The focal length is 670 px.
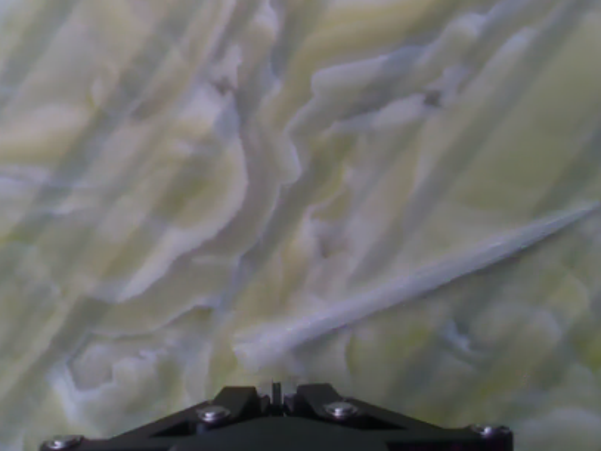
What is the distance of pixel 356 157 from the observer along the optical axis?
261 millimetres

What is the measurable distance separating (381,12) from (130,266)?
14.1 centimetres

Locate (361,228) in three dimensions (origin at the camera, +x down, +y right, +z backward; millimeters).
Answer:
(1, 24, -264)

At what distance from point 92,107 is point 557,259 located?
0.192m

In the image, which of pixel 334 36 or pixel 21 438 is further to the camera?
pixel 21 438

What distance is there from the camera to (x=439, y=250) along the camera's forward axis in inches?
10.37

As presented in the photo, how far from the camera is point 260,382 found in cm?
27.2

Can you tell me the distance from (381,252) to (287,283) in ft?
0.130

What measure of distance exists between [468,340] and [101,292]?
149mm

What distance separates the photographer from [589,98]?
0.836 ft

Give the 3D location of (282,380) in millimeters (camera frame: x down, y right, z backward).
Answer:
(63, -7, -272)

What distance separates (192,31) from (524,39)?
0.417 feet

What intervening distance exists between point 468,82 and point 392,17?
0.039 metres

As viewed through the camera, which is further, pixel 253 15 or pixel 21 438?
pixel 21 438

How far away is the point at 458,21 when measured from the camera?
25.4 cm

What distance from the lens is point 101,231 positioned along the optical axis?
0.878 ft

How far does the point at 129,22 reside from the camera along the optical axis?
0.258 metres

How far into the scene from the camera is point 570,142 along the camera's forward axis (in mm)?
257

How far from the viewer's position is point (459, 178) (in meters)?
0.260

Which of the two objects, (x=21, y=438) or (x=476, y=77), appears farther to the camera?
(x=21, y=438)

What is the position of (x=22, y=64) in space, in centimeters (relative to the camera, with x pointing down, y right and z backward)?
(-6.4, -11.0, -26.2)
